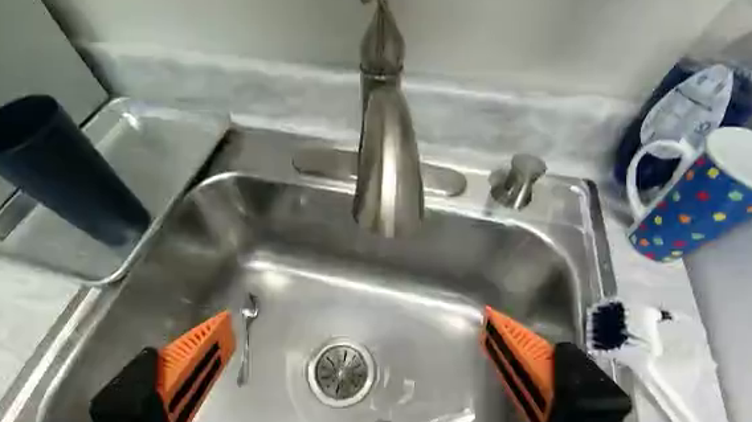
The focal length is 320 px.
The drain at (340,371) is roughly 0.109 m across.
